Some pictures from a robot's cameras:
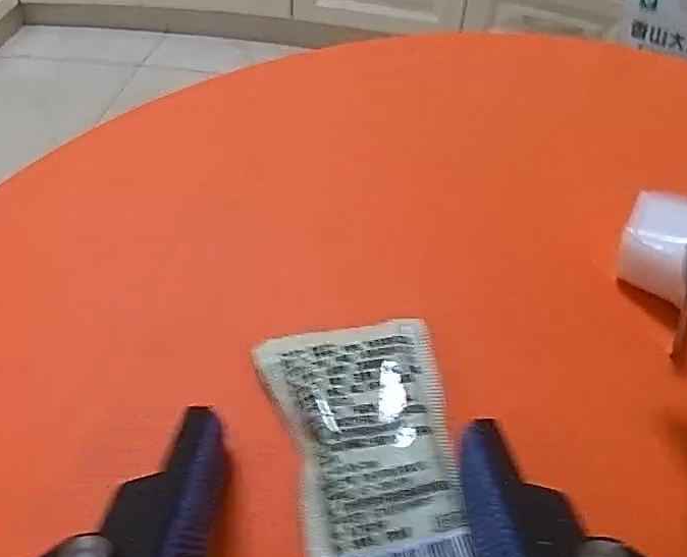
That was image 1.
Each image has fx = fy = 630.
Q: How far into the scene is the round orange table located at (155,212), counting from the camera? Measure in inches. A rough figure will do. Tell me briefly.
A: That's 9 inches.
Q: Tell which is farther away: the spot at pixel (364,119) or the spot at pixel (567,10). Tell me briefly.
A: I think the spot at pixel (567,10).
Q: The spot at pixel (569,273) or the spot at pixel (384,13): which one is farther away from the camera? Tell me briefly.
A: The more distant is the spot at pixel (384,13).
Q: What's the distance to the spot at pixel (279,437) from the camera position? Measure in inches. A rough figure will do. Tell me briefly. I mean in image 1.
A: Its depth is about 7 inches.
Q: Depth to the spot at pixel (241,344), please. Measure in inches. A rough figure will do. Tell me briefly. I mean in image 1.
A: About 8 inches from the camera.
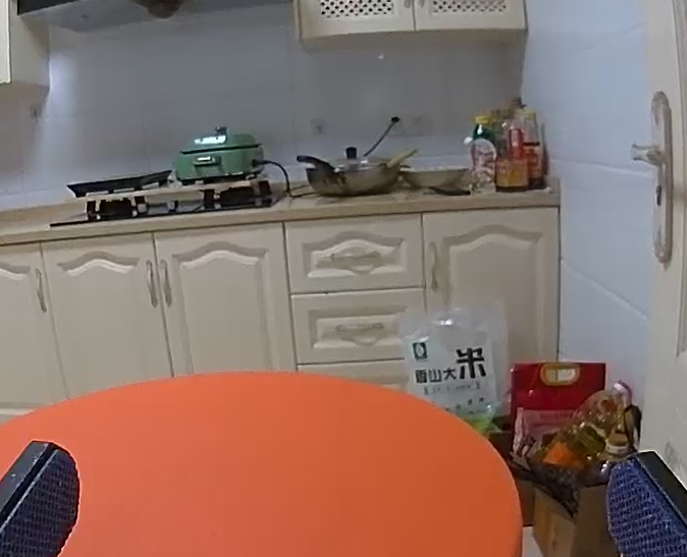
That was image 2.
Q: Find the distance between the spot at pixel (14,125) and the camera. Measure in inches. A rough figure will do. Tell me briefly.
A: I'd say 105 inches.
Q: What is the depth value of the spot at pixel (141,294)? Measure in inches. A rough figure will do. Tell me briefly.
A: Depth: 88 inches.
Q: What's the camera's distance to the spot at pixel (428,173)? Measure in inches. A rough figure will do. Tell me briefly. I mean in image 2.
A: It's 86 inches away.
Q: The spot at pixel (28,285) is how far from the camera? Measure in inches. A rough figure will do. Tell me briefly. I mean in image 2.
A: Roughly 88 inches from the viewpoint.
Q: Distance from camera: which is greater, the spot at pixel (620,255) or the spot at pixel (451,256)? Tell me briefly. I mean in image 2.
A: The spot at pixel (451,256) is further.
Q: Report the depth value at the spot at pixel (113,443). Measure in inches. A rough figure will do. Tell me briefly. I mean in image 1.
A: 7 inches, roughly.
